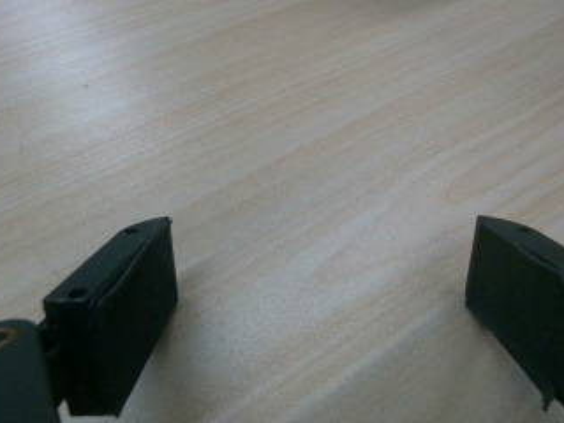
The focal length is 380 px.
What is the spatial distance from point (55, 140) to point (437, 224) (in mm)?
132

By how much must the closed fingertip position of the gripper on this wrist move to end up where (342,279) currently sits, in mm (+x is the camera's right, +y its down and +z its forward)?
(4, 11, -6)

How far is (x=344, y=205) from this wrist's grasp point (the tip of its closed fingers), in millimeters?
14

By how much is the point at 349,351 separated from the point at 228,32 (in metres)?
0.145

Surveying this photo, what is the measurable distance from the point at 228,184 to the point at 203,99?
0.140ft

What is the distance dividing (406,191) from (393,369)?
56 millimetres

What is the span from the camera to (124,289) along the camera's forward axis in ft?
0.219

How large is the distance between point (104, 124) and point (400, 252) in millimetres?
112

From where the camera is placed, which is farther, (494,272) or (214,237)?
(214,237)

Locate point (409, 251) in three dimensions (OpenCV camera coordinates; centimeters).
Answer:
(3.8, 1.2, 11.2)

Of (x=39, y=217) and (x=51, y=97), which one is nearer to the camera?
(x=39, y=217)

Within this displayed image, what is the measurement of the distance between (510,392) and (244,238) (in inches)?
3.12

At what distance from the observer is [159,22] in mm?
176

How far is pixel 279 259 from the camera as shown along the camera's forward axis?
0.362 ft

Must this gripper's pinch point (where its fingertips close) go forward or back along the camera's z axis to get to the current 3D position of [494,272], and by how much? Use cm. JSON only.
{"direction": "back", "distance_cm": 3.2}

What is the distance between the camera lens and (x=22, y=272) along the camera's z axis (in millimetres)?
108

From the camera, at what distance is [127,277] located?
0.068 m

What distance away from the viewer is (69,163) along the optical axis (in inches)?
5.11

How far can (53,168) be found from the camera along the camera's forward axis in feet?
0.422

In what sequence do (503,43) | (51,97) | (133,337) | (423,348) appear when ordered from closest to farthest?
(133,337)
(423,348)
(51,97)
(503,43)

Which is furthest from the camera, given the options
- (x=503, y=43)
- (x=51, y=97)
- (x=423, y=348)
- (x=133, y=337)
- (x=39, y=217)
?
(x=503, y=43)

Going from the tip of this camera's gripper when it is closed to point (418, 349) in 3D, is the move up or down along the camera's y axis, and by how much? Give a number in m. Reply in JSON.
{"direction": "down", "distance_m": 0.028}

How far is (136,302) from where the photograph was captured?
0.234ft

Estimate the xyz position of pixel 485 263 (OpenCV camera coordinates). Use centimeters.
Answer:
(4.6, 1.2, 8.4)

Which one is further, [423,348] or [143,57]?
[143,57]

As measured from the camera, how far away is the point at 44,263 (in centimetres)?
11.0

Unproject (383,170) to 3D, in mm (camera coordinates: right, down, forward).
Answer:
(34, -14, 129)
